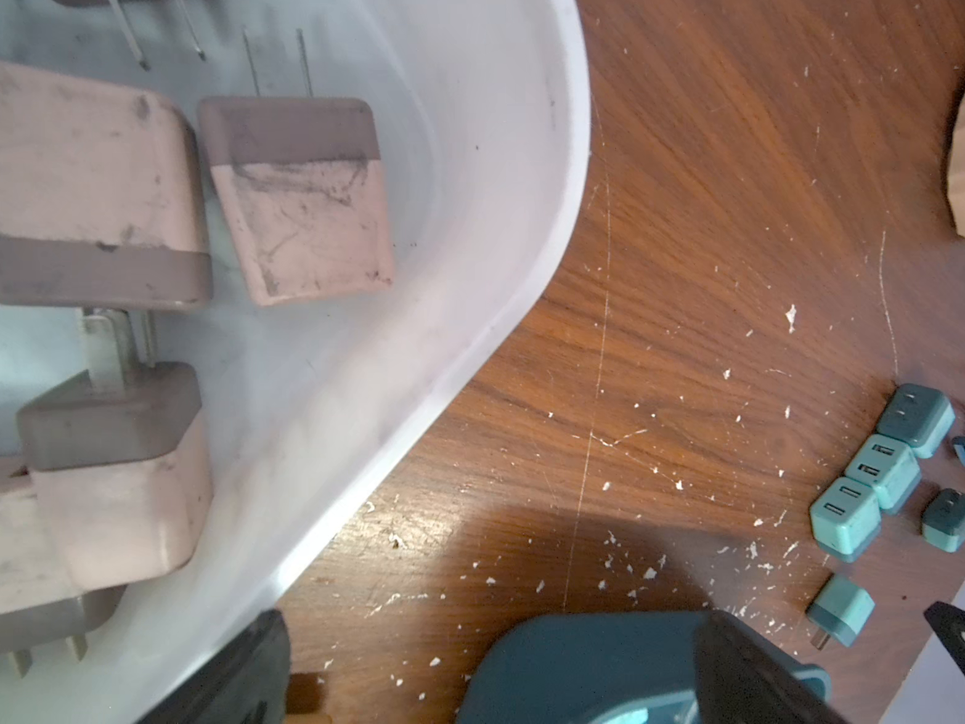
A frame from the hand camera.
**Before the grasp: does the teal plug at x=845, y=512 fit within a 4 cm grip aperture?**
No.

